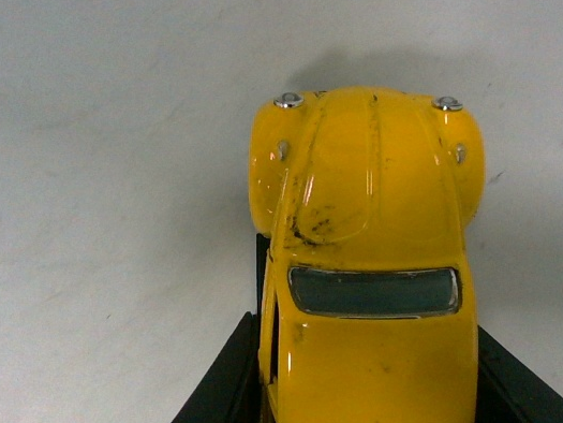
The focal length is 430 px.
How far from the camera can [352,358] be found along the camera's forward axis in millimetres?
66

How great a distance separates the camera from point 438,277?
7.4 centimetres

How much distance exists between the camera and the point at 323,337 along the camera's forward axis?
0.067 m

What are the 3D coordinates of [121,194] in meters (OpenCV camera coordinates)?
(-0.038, -0.004, 0.102)

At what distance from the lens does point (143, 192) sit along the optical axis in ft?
0.337

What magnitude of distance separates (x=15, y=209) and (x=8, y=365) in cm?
3.8

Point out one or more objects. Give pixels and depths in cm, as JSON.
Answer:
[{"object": "toy", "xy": [370, 286], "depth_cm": 7.2}]

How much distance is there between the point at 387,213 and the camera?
74 millimetres

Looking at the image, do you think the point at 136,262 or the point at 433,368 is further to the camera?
the point at 136,262

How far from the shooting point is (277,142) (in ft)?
0.261

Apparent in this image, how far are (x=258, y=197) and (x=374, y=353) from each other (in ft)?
0.117

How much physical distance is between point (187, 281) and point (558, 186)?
0.336ft

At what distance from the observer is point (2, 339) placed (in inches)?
4.04

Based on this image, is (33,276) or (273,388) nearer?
(273,388)

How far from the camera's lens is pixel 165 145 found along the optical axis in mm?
102

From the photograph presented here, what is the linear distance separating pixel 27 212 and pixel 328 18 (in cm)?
8.4

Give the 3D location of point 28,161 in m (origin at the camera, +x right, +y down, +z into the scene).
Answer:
(-0.058, -0.011, 0.101)
